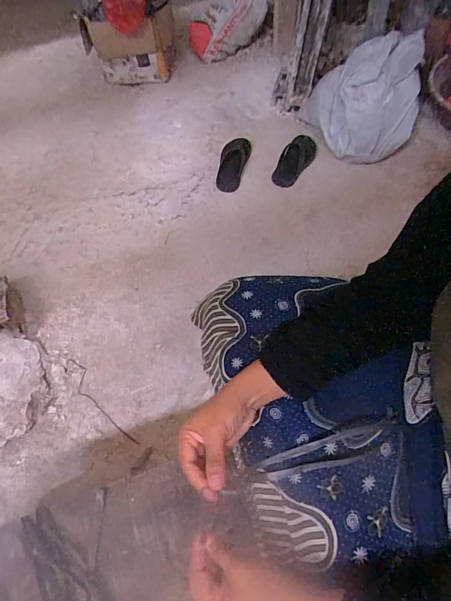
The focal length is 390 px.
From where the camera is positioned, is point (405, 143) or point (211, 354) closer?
point (211, 354)

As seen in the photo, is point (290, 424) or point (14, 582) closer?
point (290, 424)

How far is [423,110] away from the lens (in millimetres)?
1416

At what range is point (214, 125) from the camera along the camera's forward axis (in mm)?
1664

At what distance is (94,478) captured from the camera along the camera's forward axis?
3.672 ft

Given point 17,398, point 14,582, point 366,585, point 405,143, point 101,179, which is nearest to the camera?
point 366,585

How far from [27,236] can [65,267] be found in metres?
0.267

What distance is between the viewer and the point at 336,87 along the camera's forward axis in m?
1.473

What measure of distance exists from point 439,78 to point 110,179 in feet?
4.353

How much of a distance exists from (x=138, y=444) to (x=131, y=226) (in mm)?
799

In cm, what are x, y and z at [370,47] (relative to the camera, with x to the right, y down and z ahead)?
(52.9, -92.6, 141.1)

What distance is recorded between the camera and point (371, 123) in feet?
4.756

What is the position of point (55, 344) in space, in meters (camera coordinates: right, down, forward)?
(-0.578, 0.149, 1.309)

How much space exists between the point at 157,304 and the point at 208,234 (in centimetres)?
33.0

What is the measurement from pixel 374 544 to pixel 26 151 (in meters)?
1.994

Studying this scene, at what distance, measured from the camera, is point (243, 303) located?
516mm

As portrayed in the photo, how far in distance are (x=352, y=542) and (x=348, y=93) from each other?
151.6cm

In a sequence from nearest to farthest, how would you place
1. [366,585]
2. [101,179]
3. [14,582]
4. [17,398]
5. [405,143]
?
[366,585], [14,582], [17,398], [405,143], [101,179]

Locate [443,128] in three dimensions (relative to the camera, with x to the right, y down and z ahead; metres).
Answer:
(0.791, -0.623, 1.402)

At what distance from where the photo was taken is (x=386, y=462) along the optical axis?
1.417ft

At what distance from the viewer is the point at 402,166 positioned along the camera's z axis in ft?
4.704

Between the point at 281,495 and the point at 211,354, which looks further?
the point at 211,354

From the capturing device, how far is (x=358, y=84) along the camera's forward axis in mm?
1442
